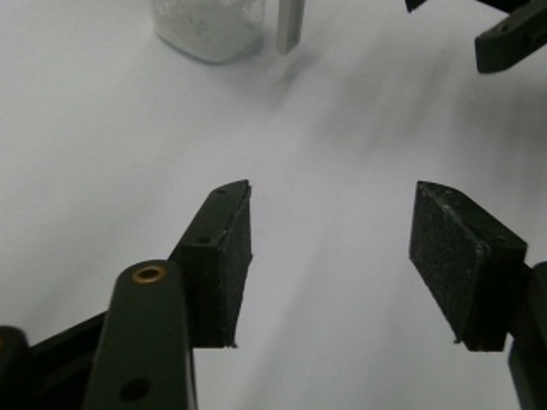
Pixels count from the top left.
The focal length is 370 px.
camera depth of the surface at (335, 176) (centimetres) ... 23.8
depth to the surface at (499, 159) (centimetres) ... 26.4
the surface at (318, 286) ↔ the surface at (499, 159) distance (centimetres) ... 17.5
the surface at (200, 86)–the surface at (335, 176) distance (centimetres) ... 11.5
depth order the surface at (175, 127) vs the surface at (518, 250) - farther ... surface at (175, 127)
